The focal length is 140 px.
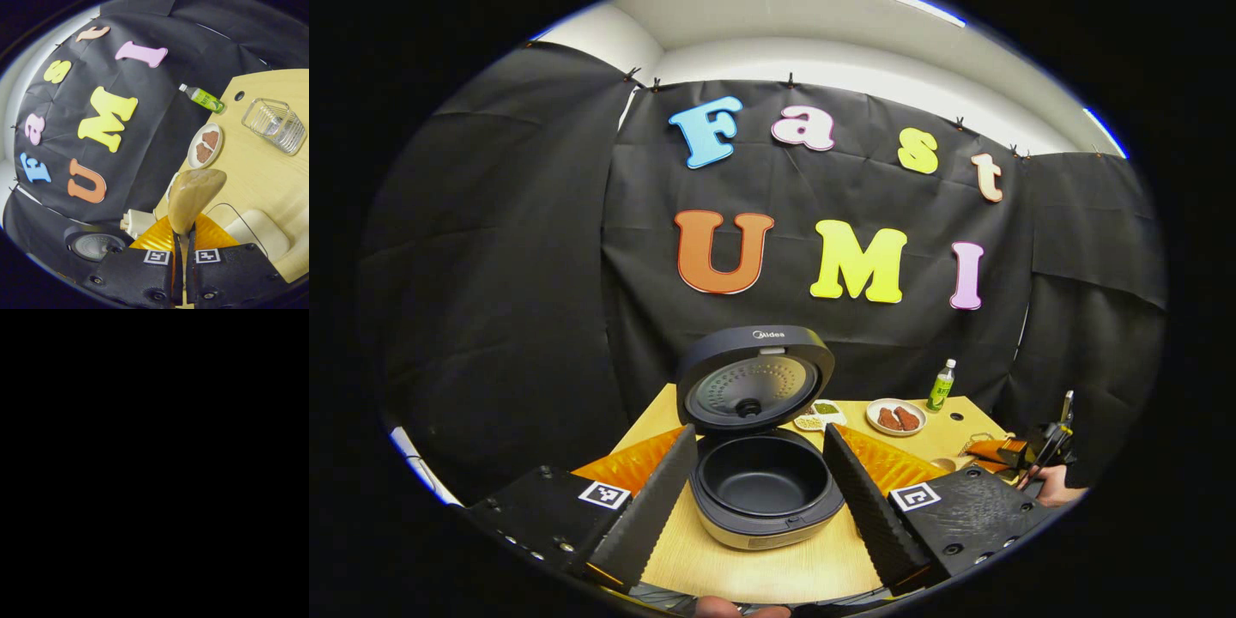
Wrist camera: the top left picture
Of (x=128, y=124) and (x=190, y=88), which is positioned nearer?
(x=190, y=88)

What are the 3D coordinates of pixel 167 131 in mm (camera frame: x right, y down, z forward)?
(72, -145, 742)

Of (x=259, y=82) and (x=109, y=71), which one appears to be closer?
(x=259, y=82)

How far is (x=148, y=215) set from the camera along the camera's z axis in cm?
68.3

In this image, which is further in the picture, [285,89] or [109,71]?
[109,71]

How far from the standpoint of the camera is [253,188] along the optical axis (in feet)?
0.824

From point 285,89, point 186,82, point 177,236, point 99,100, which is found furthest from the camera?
point 99,100

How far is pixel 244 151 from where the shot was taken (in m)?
0.326

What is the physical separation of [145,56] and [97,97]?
38.7 centimetres

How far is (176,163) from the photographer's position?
801mm

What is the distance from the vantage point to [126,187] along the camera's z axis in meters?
0.856

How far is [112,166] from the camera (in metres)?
0.823

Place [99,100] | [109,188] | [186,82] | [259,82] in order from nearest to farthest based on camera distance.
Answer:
[259,82] → [186,82] → [99,100] → [109,188]

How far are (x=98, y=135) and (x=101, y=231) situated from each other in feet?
2.017

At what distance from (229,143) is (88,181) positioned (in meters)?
0.872

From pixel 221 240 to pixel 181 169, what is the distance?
61.6 cm

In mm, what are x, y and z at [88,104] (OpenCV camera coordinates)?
(-416, -340, 723)

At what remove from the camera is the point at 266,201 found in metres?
0.200

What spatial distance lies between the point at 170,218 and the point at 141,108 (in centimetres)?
70.7

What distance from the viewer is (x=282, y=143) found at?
16.6 centimetres

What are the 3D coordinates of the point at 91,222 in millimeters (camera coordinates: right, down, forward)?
(-554, 625, 927)

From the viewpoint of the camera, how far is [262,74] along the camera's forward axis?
29.4cm

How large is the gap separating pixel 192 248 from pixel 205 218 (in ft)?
0.162
